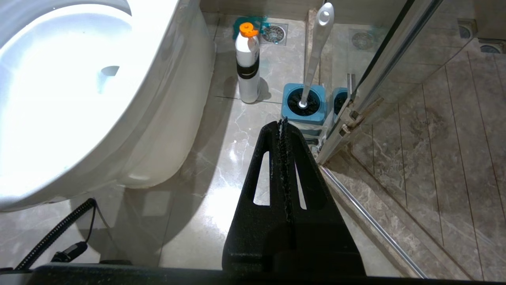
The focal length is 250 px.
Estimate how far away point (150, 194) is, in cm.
70.4
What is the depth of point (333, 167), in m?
0.672
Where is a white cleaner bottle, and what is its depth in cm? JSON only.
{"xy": [246, 42], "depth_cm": 60.3}
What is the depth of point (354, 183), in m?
0.650
